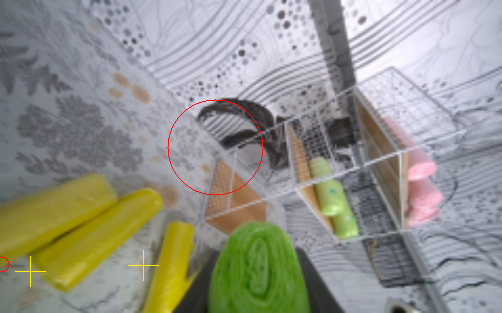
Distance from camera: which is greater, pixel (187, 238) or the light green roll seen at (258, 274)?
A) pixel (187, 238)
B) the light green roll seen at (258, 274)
A
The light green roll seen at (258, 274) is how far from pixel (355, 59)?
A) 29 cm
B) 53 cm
B
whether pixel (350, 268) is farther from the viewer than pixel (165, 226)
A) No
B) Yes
B
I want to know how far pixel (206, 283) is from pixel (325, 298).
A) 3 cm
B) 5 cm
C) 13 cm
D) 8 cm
B
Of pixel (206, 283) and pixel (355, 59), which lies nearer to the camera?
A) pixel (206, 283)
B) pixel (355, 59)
A
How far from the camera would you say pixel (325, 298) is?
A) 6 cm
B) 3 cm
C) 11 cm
A
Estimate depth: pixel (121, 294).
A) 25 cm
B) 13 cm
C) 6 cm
A
